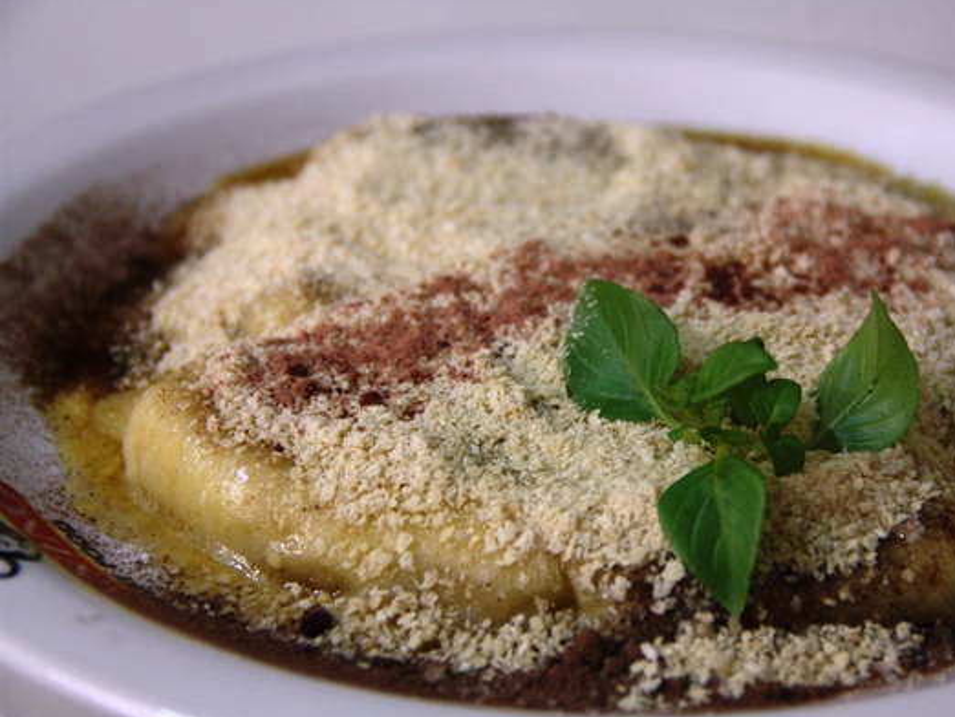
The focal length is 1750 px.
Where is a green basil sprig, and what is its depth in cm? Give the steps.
Position in the image: (730, 417)
Edge pixels: (566, 385), (891, 443)
Apparent size = √((891 - 566)² + (443 - 385)²) = 330 px
Real size ≈ 5.8 cm
Depth = focal length × real size / apparent size = 1750 × 5.8 / 330 = 30.8 cm
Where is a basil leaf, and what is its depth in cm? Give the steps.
Position in the image: (718, 525)
Edge pixels: (710, 461), (725, 608)
Apparent size = √((725 - 710)² + (608 - 461)²) = 148 px
Real size ≈ 2.4 cm
Depth = focal length × real size / apparent size = 1750 × 2.4 / 148 = 28.4 cm
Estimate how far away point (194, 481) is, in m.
0.320
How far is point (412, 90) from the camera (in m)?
0.470
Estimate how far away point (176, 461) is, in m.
0.323
